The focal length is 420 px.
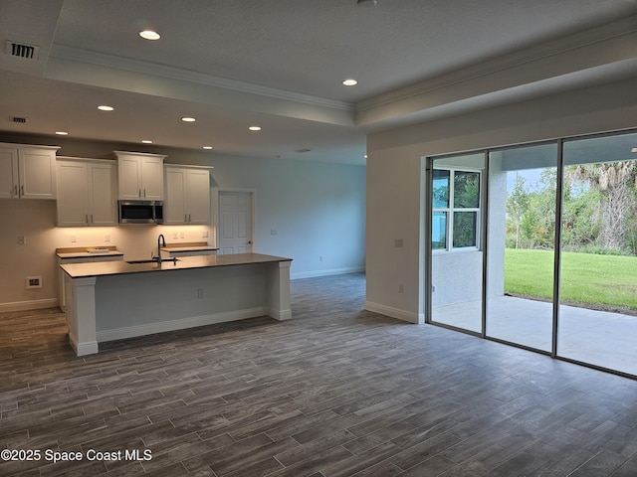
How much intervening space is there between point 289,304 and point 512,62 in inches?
155

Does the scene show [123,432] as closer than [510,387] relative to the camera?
Yes

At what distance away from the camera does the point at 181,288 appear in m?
5.38

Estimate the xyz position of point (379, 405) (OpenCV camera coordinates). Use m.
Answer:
(0.47, 1.30, 3.25)

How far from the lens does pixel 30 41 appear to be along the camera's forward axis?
2.99m

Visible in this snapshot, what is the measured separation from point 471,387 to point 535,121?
2.75 metres

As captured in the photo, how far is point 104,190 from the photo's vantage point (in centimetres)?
684

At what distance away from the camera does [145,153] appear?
7.14 metres

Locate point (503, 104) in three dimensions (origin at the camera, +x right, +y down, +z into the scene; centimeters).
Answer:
(202, -146, 458)

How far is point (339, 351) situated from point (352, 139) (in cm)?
355

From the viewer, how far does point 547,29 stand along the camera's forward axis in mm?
3350

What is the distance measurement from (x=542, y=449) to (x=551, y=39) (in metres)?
3.20

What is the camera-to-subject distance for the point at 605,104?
12.5 ft

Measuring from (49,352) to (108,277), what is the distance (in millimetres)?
960

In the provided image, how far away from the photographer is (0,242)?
6359 millimetres

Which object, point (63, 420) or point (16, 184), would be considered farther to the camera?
point (16, 184)

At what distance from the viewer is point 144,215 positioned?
285 inches

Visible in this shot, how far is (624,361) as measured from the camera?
4020mm

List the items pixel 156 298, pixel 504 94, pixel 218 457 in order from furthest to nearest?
pixel 156 298 → pixel 504 94 → pixel 218 457

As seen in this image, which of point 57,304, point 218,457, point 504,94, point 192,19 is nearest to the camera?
point 218,457

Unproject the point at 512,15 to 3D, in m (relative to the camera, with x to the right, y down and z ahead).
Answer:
(1.44, -1.66, 3.11)

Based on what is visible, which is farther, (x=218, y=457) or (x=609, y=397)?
(x=609, y=397)

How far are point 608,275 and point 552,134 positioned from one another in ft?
4.83
